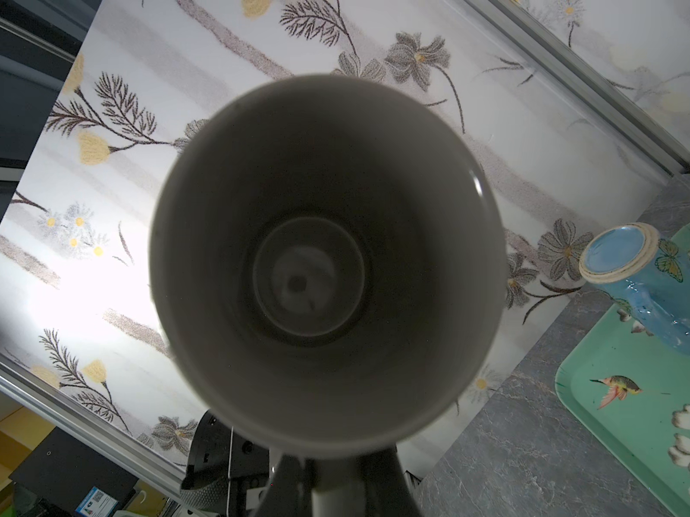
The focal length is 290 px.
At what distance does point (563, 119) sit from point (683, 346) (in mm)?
364

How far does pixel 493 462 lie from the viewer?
48.1 centimetres

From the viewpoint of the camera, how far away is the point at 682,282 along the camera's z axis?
1.062ft

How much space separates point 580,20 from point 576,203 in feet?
0.880

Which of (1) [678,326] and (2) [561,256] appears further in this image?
(2) [561,256]

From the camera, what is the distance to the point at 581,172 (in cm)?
52.5

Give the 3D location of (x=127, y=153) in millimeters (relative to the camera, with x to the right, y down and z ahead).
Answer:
(-400, -182, 522)

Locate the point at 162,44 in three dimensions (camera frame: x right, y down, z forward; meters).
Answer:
(-0.317, -0.349, 0.488)

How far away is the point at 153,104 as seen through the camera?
508mm

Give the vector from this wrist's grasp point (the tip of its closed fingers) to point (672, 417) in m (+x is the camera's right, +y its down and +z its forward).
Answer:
(0.353, 0.112, 0.230)

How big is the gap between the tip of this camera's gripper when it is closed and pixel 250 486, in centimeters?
12.2

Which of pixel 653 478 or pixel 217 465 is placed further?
pixel 653 478

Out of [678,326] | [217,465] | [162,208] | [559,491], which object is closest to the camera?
[162,208]

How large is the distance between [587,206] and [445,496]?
54.2 cm

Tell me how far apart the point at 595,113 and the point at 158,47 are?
2.472 ft

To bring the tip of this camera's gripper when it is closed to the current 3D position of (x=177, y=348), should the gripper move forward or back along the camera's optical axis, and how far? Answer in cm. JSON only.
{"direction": "back", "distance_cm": 4.2}

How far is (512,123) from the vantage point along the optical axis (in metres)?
0.511

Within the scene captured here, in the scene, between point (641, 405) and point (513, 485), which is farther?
point (513, 485)

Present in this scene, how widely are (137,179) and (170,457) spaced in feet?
1.788

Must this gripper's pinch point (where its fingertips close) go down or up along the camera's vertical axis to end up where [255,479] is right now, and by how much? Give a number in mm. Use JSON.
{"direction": "down", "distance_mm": 74}

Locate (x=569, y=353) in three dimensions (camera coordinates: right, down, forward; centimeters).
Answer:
(35.0, 14.0, 47.2)

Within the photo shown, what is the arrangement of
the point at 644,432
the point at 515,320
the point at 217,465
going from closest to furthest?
the point at 217,465 → the point at 644,432 → the point at 515,320

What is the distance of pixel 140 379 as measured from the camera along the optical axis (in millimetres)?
600

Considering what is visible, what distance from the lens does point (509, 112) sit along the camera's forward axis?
19.97 inches

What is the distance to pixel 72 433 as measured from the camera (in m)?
0.588

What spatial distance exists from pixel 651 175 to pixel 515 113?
25.7 cm

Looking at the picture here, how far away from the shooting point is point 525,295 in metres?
0.568
